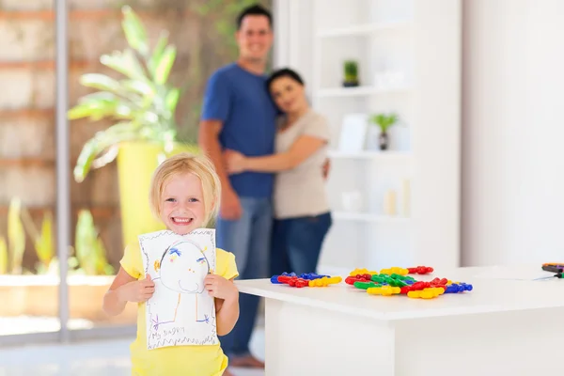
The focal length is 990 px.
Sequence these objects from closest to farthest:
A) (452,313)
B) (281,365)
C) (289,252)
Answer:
(452,313), (281,365), (289,252)

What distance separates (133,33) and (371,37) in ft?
4.25

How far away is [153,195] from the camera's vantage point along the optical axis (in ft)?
7.46

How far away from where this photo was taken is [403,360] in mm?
2047

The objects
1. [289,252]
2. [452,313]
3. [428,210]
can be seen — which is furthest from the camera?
[428,210]

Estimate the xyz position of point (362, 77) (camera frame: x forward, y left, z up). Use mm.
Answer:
(5492, -445, 611)

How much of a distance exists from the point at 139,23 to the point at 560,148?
88.6 inches

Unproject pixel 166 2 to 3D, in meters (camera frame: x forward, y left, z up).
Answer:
(5.28, 0.61, 0.99)

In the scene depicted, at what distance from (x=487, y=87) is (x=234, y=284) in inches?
116

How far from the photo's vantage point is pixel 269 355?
243 cm

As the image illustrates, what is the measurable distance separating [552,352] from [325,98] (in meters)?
3.19

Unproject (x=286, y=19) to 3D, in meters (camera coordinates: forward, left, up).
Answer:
(5.53, -0.02, 0.94)

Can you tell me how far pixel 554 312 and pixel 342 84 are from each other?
3.15 m

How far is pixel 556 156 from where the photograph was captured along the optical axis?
4.57 meters

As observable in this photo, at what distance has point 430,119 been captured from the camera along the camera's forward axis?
4961 mm

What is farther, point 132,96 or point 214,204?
point 132,96

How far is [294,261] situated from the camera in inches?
165

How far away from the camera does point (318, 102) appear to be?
5.37 m

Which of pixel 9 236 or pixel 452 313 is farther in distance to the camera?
pixel 9 236

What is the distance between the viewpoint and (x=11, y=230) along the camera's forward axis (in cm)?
501

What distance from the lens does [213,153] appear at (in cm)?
409

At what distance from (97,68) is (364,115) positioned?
1.43m

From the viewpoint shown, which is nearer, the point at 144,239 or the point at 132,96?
the point at 144,239
